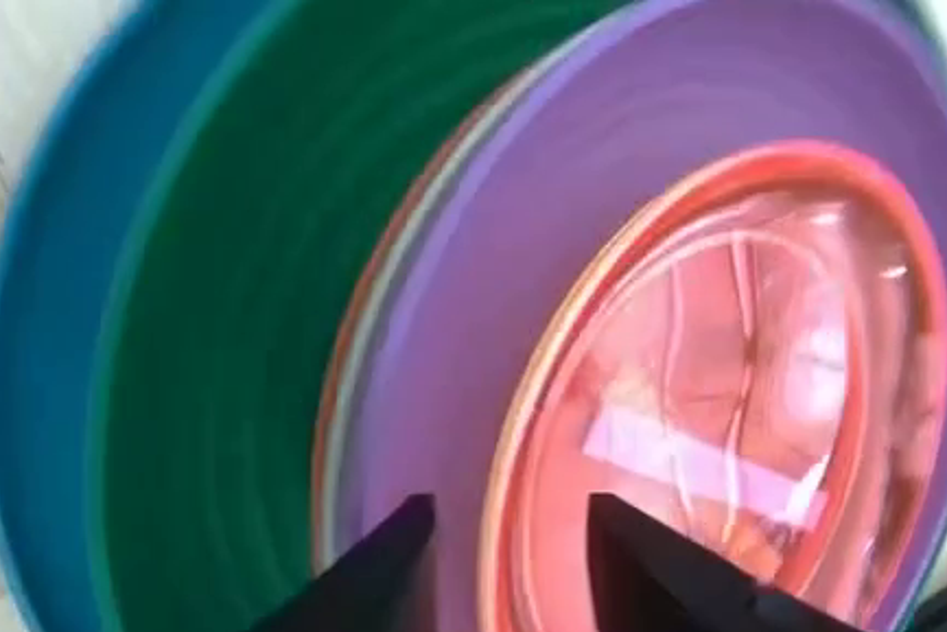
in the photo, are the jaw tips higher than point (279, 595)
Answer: yes
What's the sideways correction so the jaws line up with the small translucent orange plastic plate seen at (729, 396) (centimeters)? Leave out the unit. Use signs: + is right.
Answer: 5
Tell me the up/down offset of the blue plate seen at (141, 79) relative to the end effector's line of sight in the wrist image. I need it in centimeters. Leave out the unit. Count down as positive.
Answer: -7
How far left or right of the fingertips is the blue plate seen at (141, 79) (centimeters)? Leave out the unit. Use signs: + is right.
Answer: -8
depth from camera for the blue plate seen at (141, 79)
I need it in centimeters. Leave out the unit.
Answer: 15
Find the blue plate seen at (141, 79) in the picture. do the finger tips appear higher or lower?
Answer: lower
